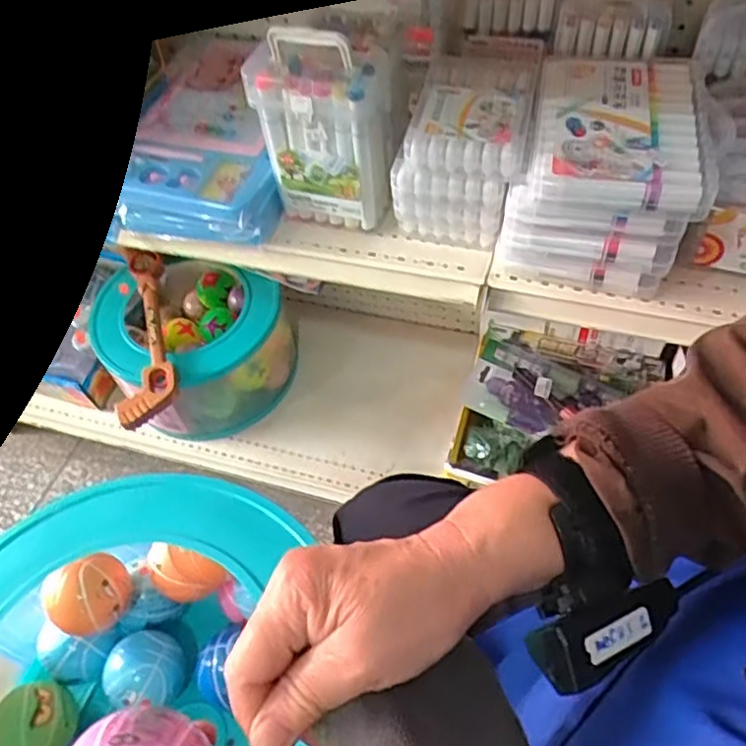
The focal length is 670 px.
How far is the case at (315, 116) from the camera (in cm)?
65.6
